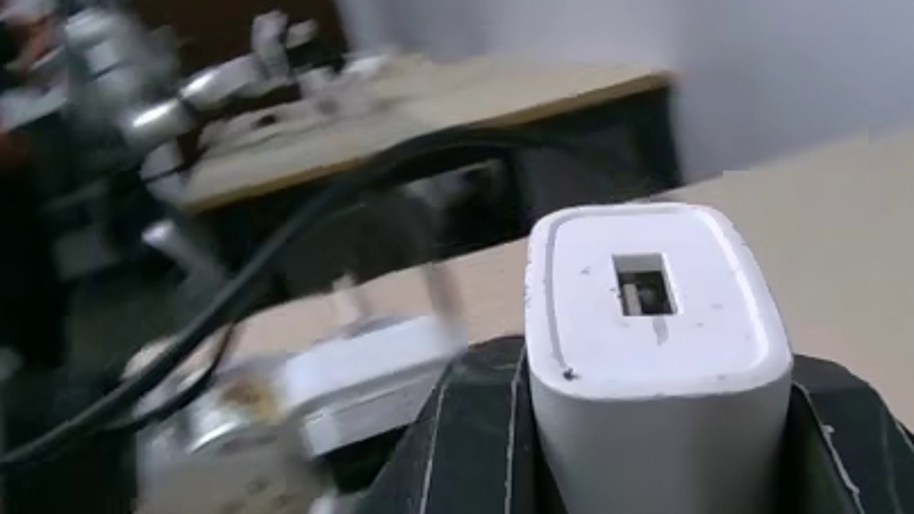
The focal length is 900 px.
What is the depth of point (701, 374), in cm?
7.1
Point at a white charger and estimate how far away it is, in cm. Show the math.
Pixel: (660, 360)
Edge pixels: (555, 481), (774, 481)
Size in pixels = 774 - 555 = 219 px
True size ≈ 1.8 cm
Distance = focal length * true size / size in pixels = 900 * 1.8 / 219 = 7.4 cm
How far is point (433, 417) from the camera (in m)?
0.07
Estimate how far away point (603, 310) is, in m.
0.08
